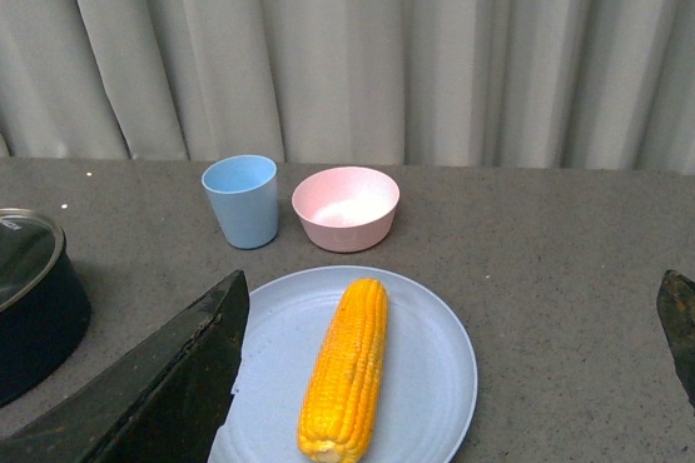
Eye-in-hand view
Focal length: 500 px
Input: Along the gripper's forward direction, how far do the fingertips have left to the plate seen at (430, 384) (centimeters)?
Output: 18 cm
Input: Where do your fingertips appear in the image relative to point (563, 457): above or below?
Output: above
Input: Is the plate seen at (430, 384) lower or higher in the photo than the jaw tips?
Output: lower
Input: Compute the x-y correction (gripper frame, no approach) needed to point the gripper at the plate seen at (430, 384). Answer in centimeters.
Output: right 1 cm, down 27 cm
